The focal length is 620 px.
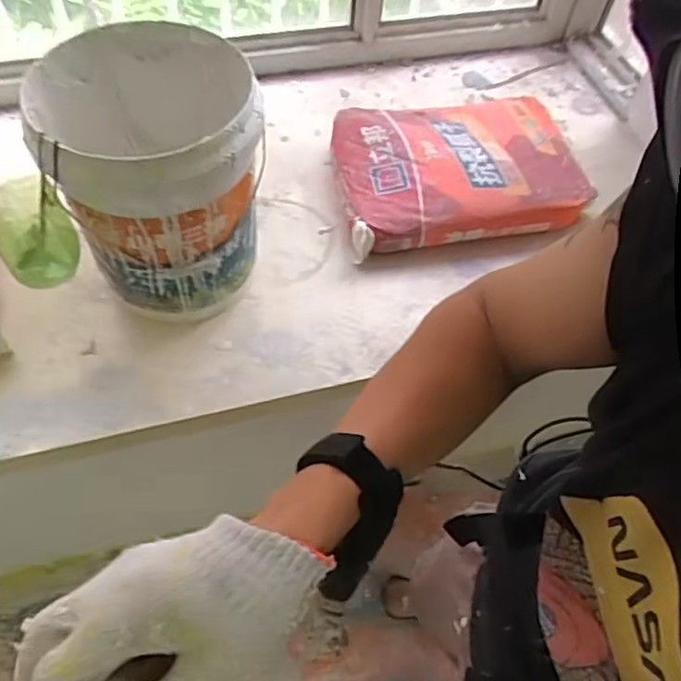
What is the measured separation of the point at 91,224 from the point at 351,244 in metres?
0.466

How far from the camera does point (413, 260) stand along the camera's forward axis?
113.0cm

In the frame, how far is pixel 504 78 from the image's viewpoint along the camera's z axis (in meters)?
1.494

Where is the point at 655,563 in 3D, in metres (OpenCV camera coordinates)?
(0.155, 0.110, 0.304)

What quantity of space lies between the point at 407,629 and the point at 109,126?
1.163 meters

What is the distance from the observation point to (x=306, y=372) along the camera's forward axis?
97.1 cm

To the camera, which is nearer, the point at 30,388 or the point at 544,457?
the point at 544,457

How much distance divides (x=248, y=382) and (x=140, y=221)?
29.6cm

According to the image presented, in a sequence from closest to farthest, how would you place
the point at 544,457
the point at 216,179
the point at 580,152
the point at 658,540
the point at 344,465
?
the point at 658,540, the point at 344,465, the point at 544,457, the point at 216,179, the point at 580,152

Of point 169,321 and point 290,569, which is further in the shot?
point 169,321

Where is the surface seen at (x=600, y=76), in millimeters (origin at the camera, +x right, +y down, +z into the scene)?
(631, -642, 1497)

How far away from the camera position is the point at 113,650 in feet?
0.880

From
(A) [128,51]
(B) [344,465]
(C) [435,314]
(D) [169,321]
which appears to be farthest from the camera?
(D) [169,321]

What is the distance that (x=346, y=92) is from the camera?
140.9cm

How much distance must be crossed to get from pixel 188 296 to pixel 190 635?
73.9cm

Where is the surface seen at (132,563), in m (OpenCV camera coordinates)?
(-0.099, 0.106, 0.293)

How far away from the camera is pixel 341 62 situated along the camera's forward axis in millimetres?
1477

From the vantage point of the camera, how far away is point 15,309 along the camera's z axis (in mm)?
991

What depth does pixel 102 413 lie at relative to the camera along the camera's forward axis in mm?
928

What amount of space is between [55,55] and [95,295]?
0.388 meters

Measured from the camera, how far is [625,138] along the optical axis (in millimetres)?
1356

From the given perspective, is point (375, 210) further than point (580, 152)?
No

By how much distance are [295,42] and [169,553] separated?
53.11 inches
